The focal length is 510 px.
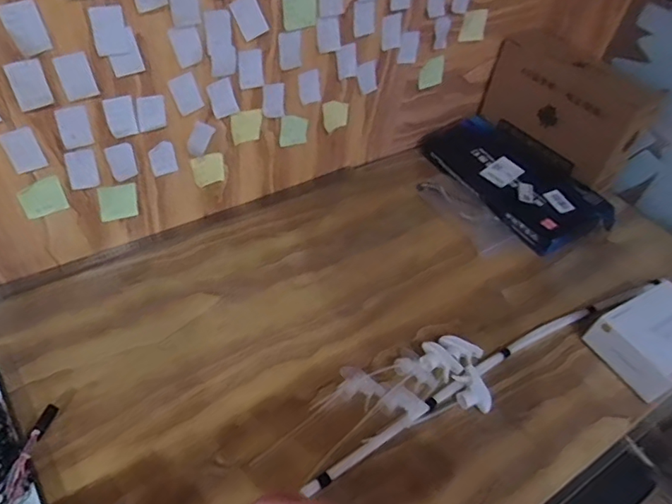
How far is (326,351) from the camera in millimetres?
1000

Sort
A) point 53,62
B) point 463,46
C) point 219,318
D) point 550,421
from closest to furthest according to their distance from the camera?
point 53,62 → point 550,421 → point 219,318 → point 463,46

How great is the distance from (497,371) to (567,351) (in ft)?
0.592

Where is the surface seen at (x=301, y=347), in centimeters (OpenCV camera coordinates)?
(-7.2, 19.6, 104.8)

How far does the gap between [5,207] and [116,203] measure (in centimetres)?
19.7

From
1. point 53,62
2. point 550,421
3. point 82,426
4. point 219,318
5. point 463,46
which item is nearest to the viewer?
point 53,62

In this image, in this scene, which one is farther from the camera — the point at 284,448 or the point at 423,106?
the point at 423,106

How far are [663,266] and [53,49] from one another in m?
1.438

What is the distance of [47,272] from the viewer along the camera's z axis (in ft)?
3.497

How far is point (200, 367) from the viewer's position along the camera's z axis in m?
1.091

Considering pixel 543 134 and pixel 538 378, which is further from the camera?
pixel 543 134

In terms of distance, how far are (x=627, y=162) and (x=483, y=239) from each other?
1.485 ft

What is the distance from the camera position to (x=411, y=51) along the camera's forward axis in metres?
1.218

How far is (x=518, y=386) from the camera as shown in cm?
102.8

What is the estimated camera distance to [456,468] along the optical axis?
0.895 meters

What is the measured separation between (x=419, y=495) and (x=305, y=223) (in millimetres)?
697

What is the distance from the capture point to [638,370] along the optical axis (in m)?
1.021

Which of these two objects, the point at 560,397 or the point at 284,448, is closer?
the point at 284,448

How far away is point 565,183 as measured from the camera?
1383mm

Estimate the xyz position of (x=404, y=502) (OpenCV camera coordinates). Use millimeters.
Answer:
(113, 417, 854)

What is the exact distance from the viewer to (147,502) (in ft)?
2.692

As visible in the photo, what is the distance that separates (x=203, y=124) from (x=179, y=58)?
6.16 inches

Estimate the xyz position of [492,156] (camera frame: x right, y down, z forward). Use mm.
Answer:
(427, -262, 1412)
